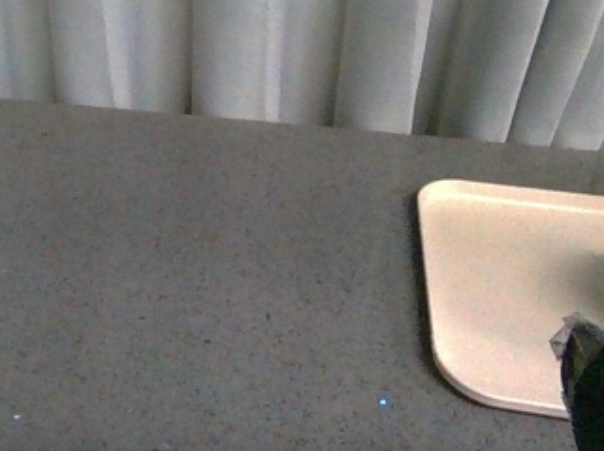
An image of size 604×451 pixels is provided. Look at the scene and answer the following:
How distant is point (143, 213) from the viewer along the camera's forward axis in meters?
0.55

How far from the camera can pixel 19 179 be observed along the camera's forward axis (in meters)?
0.58

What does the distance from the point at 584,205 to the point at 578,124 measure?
0.11 m

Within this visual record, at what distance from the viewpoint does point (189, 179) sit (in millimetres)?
605

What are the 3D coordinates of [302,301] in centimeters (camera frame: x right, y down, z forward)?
(-0.1, 4.8, 48.7)

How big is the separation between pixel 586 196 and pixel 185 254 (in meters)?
0.32

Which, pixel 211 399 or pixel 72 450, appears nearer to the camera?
pixel 72 450

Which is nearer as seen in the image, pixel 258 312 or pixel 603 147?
pixel 258 312

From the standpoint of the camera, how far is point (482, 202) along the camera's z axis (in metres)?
0.61

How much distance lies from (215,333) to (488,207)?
26.3 cm

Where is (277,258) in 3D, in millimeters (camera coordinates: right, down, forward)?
(-18, 22, 524)

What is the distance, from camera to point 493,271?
537 mm

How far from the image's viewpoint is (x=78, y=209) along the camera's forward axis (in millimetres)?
549

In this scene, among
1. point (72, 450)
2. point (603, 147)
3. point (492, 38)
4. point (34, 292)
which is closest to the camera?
point (72, 450)

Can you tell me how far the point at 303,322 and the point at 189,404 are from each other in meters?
0.10

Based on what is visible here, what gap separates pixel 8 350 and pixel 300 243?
21.7 cm

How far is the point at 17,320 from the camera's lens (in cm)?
43.9

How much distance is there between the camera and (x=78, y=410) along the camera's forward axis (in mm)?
387

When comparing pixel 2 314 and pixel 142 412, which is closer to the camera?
pixel 142 412

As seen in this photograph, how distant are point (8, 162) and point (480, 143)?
1.371ft

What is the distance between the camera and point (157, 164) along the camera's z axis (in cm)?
61.8

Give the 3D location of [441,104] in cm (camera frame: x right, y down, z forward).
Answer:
(12.7, -11.3, 72.0)

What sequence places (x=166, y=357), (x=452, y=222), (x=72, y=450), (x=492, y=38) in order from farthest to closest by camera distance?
(x=492, y=38), (x=452, y=222), (x=166, y=357), (x=72, y=450)
